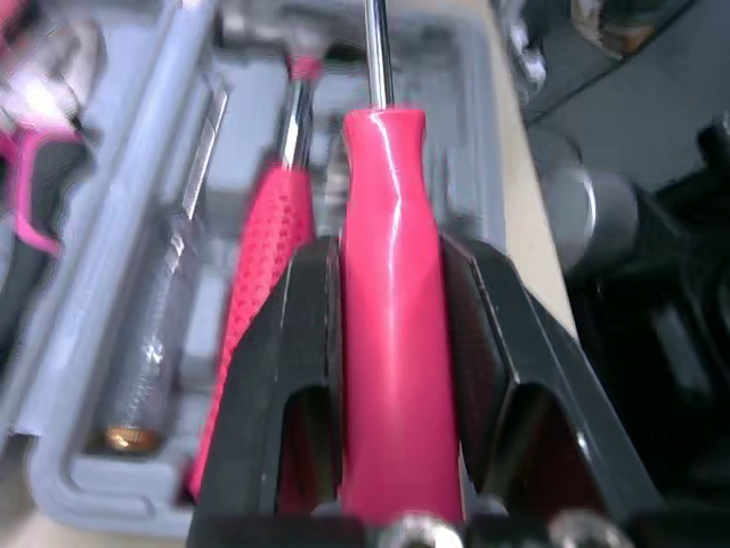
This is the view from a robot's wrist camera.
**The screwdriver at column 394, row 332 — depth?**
7.5 centimeters

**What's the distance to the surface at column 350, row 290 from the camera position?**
8.1 centimeters

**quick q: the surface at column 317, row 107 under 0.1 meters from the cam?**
No

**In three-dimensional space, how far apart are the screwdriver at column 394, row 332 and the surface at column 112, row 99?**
15.1 centimeters

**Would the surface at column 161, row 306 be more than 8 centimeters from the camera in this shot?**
Yes

